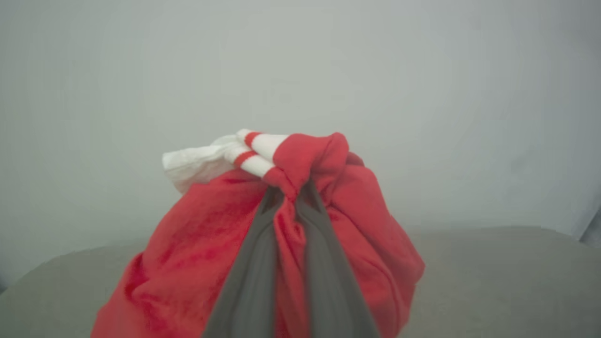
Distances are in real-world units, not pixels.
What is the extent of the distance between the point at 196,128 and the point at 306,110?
23.0 centimetres

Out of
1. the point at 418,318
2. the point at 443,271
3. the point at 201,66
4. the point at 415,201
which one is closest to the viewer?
the point at 418,318

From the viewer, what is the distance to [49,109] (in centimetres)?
42.3

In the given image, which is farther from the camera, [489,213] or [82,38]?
[489,213]

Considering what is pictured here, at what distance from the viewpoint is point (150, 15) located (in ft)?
1.298

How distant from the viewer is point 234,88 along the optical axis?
1.495ft

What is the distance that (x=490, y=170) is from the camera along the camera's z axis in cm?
60.3

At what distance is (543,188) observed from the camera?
65.1 centimetres

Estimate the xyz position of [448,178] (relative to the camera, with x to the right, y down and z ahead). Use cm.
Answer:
(39.2, 4.5, 59.3)

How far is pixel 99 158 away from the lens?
0.468m

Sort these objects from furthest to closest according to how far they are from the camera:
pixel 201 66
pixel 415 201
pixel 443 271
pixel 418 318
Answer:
pixel 415 201
pixel 201 66
pixel 443 271
pixel 418 318

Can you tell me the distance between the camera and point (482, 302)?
31.1 centimetres

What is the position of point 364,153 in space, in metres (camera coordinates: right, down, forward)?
(0.154, -0.019, 0.536)

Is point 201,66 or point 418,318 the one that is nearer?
point 418,318

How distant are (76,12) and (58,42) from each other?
6.5 centimetres

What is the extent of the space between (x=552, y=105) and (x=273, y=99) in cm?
72.1

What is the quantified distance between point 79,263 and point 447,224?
32.85 inches

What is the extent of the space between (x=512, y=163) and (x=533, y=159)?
0.238 ft

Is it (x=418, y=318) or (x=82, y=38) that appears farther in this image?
(x=82, y=38)

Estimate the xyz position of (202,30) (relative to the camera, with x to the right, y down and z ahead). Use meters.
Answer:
(-0.177, -0.241, 0.415)

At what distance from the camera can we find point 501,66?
1.669 feet

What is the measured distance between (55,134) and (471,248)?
0.855 m

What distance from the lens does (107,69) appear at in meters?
0.414
